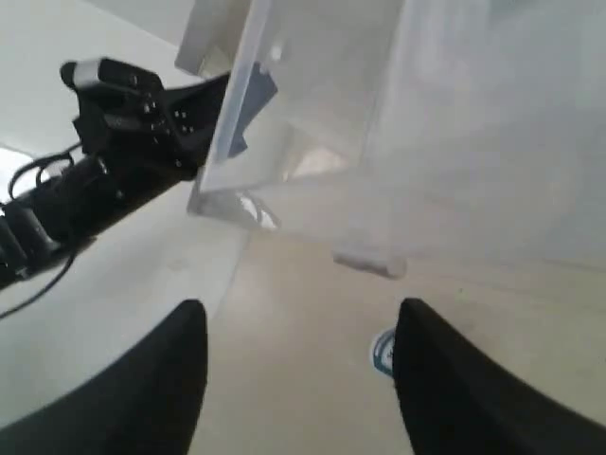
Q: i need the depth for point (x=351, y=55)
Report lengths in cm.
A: 27.4
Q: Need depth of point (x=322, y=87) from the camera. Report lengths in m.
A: 0.318
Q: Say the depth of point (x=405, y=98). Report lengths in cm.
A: 29.0
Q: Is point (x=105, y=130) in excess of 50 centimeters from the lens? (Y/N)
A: N
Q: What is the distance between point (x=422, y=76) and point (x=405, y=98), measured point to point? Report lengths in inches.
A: 0.8
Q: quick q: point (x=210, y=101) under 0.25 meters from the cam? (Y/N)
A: N
